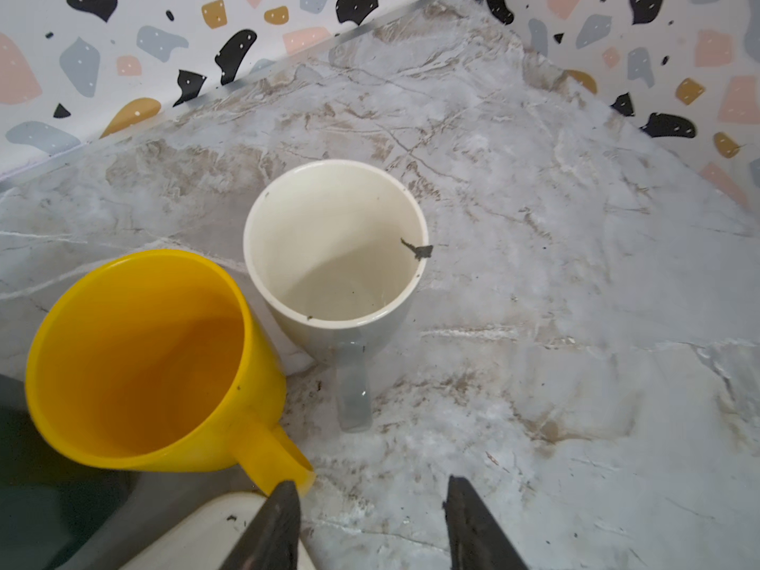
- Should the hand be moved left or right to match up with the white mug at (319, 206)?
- Left.
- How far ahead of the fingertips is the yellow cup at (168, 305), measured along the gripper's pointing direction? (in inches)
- 3.8 inches.
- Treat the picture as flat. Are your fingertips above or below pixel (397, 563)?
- Above.
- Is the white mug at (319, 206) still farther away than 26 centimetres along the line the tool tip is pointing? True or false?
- False.
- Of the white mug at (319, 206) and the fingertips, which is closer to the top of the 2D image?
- The white mug at (319, 206).
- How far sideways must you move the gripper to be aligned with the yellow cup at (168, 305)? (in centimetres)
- 10.0 centimetres to the left.
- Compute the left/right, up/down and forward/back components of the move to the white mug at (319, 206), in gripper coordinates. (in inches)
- 1.1 inches to the left / 1.7 inches up / 5.0 inches forward.
